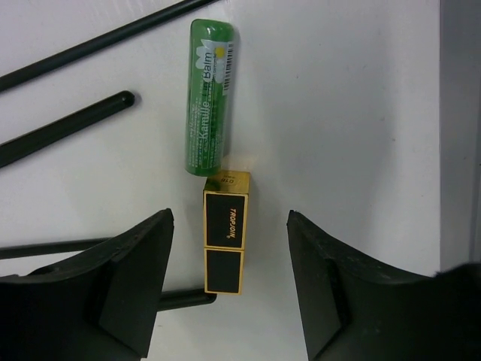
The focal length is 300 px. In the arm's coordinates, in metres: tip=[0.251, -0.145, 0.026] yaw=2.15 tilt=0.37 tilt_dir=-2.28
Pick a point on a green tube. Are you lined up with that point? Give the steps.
Green tube: at (211, 35)
Spot straight below the gripper: (230, 216)
Gap right in the image ≈ -0.006 m
Gap up in the image ≈ 0.082 m
Image right, in the arm's axes = (cos(yaw), sin(yaw)) = (cos(2.15), sin(2.15)) = (-0.547, 0.837)
Image up, in the arm's axes = (-sin(yaw), cos(yaw)) = (-0.837, -0.547)
Move = gap right × image right + gap up × image up = -0.006 × (-0.547, 0.837) + 0.082 × (-0.837, -0.547) = (-0.065, -0.050) m
New position = tip + move = (0.251, -0.145) + (-0.065, -0.050) = (0.186, -0.195) m
Distance to move = √((-0.065)² + (-0.050)²) = 0.082 m
Lined up (within 0.02 m)? 0.082 ≥ 0.02, so no
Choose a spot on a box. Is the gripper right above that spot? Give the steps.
Box: at (226, 189)
Spot straight below the gripper: (230, 216)
Gap right in the image ≈ -0.002 m
Gap up in the image ≈ 0.013 m
Image right, in the arm's axes = (cos(yaw), sin(yaw)) = (cos(2.15), sin(2.15)) = (-0.547, 0.837)
Image up, in the arm's axes = (-sin(yaw), cos(yaw)) = (-0.837, -0.547)
Move = gap right × image right + gap up × image up = -0.002 × (-0.547, 0.837) + 0.013 × (-0.837, -0.547) = (-0.010, -0.009) m
New position = tip + move = (0.251, -0.145) + (-0.010, -0.009) = (0.241, -0.154) m
Distance to move = √((-0.010)² + (-0.009)²) = 0.013 m
Lined up (within 0.02 m)? 0.013 < 0.02, so yes
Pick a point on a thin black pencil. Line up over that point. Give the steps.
Thin black pencil: at (16, 78)
Spot straight below the gripper: (230, 216)
Gap right in the image ≈ -0.105 m
Gap up in the image ≈ 0.063 m
Image right, in the arm's axes = (cos(yaw), sin(yaw)) = (cos(2.15), sin(2.15)) = (-0.547, 0.837)
Image up, in the arm's axes = (-sin(yaw), cos(yaw)) = (-0.837, -0.547)
Move = gap right × image right + gap up × image up = -0.105 × (-0.547, 0.837) + 0.063 × (-0.837, -0.547) = (0.005, -0.122) m
New position = tip + move = (0.251, -0.145) + (0.005, -0.122) = (0.256, -0.267) m
Distance to move = √(0.005² + (-0.122)²) = 0.122 m
Lined up before moving (within 0.02 m)? 0.122 ≥ 0.02, so no
